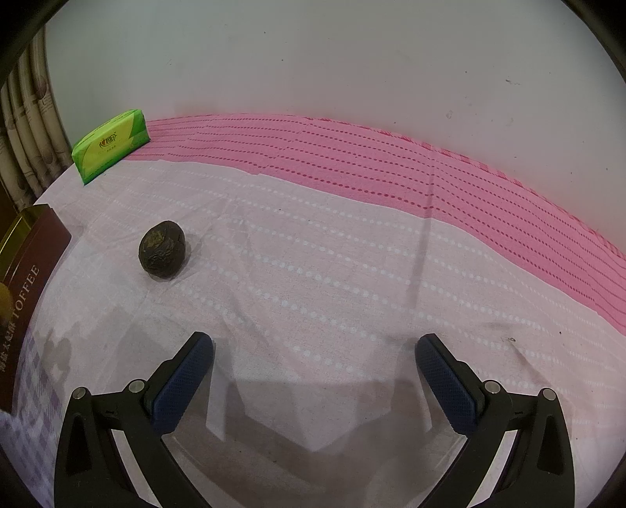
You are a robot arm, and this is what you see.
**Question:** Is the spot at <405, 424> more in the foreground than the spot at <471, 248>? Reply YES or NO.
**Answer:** YES.

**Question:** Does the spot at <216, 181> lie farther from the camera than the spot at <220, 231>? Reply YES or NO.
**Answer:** YES.

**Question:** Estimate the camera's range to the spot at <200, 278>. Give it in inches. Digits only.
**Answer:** 5.2

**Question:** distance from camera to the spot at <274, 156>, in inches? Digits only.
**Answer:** 8.5

